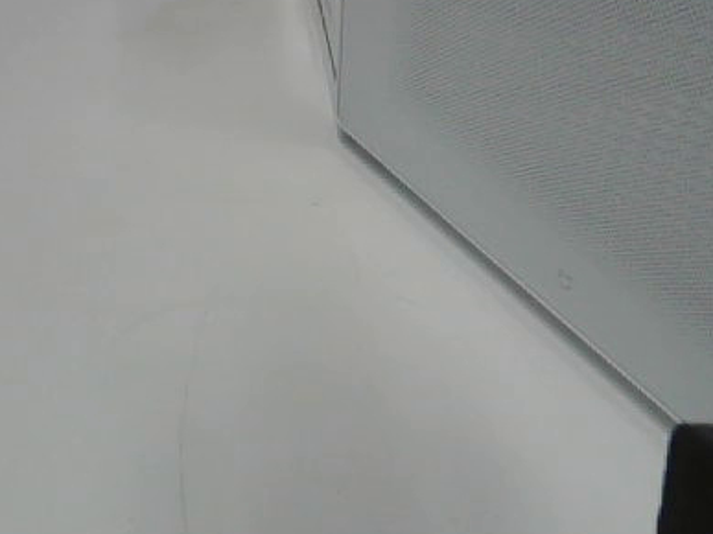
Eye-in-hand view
**To get the microwave at (610,58) straight ahead of the gripper, up or down in its camera view?**
Up

**How much further along its pointing direction must the tool tip go to reach the level of the microwave at (610,58)? Report lengths in cm.**
25.7 centimeters

**how far is the microwave at (610,58) off the gripper centerline, left or right? Report lengths in cm.**
12.9 centimeters to the right

